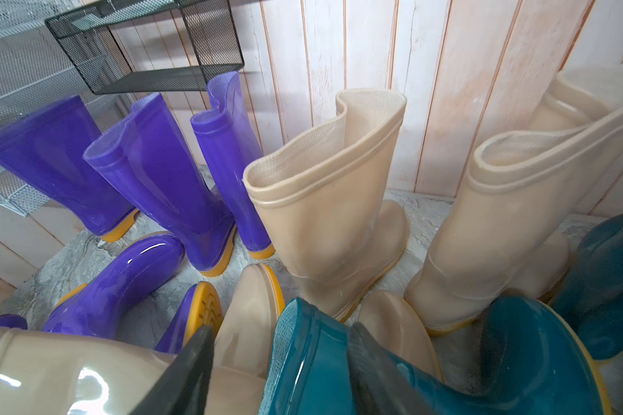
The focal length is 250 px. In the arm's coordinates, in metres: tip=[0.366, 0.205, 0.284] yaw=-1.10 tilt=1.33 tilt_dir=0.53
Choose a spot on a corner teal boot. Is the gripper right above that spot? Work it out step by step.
Corner teal boot: at (543, 382)
Going straight down, the gripper lands at: (316, 405)
Error right in the image ≈ 0.187 m
Error up in the image ≈ 0.028 m
Image right, in the arm's axes = (cos(yaw), sin(yaw)) = (cos(-1.10), sin(-1.10)) = (0.454, -0.891)
Image up, in the arm's axes = (-sin(yaw), cos(yaw)) = (0.891, 0.454)
Move = error right × image right + error up × image up = 0.187 × (0.454, -0.891) + 0.028 × (0.891, 0.454) = (0.110, -0.154) m
Goal = tip + move = (0.366, 0.205) + (0.110, -0.154) = (0.476, 0.051) m
Distance to move = √(0.110² + (-0.154)²) = 0.189 m
Lined up (within 0.02 m)? 0.189 ≥ 0.02, so no
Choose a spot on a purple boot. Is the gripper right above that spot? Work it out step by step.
Purple boot: at (140, 155)
Going straight down, the gripper lands at: (316, 405)
Error right in the image ≈ -0.204 m
Error up in the image ≈ 0.243 m
Image right, in the arm's axes = (cos(yaw), sin(yaw)) = (cos(-1.10), sin(-1.10)) = (0.454, -0.891)
Image up, in the arm's axes = (-sin(yaw), cos(yaw)) = (0.891, 0.454)
Move = error right × image right + error up × image up = -0.204 × (0.454, -0.891) + 0.243 × (0.891, 0.454) = (0.124, 0.292) m
Goal = tip + move = (0.366, 0.205) + (0.124, 0.292) = (0.490, 0.497) m
Distance to move = √(0.124² + 0.292²) = 0.317 m
Lined up (within 0.02 m)? 0.317 ≥ 0.02, so no
